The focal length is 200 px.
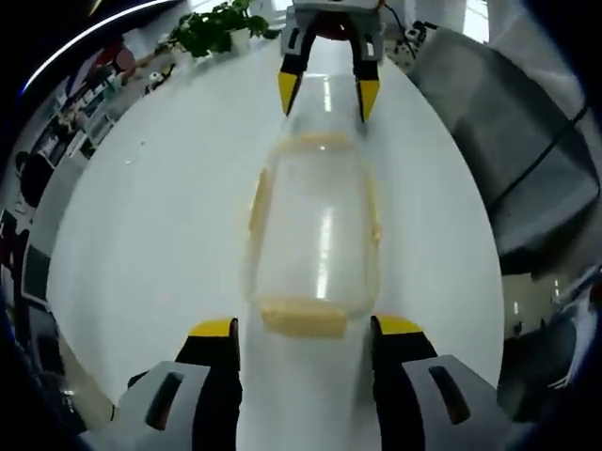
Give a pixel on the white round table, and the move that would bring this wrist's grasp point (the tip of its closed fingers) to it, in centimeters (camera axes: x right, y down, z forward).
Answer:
(150, 245), offset (-19.1, -2.6, 6.6)

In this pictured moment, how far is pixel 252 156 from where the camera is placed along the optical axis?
0.750 ft

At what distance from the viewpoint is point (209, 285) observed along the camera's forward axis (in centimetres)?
16.5

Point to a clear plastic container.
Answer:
[314,235]

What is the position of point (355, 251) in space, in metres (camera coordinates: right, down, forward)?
(0.041, 0.022, 0.166)

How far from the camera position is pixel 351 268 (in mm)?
160

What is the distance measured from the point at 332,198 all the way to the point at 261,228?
7.3cm

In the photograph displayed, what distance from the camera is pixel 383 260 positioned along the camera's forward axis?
160mm

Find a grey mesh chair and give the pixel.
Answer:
[527, 169]

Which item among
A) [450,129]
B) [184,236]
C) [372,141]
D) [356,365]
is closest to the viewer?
[356,365]

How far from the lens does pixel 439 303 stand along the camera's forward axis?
136 mm

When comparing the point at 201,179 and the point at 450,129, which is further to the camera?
the point at 450,129

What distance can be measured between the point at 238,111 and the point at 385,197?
0.908 feet

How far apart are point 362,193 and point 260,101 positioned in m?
0.25

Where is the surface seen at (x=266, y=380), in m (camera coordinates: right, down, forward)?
(-0.032, 0.126, 0.125)

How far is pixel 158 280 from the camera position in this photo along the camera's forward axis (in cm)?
17.0

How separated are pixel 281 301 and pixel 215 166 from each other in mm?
184

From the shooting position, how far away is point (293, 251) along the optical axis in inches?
6.75

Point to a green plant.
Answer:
(211, 28)

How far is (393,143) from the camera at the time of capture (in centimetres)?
21.8

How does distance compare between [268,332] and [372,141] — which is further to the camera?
[372,141]
